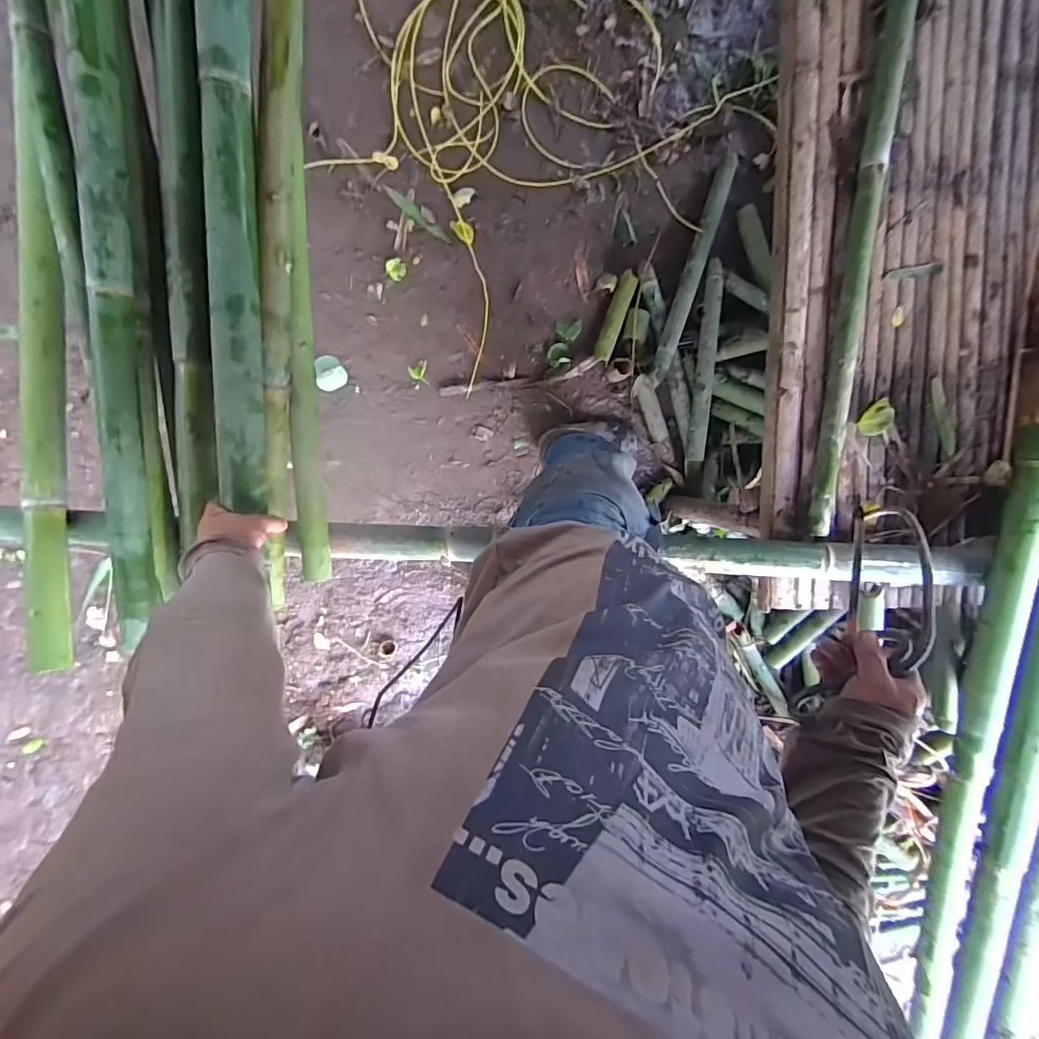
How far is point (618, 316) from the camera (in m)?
1.27
